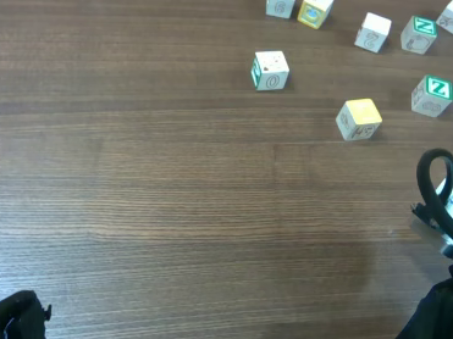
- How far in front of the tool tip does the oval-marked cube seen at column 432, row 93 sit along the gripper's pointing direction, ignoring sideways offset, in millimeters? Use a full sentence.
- Along the tool axis, the oval-marked cube seen at column 432, row 93 sits beyond the tool tip by 347 mm.
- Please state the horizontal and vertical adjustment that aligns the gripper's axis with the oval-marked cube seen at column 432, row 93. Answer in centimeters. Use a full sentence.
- To center the oval-marked cube seen at column 432, row 93 on the tool axis, the gripper moves 21.0 cm right and 3.8 cm down.
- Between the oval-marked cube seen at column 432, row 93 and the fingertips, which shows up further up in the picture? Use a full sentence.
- In the picture, the oval-marked cube seen at column 432, row 93 appears further up.
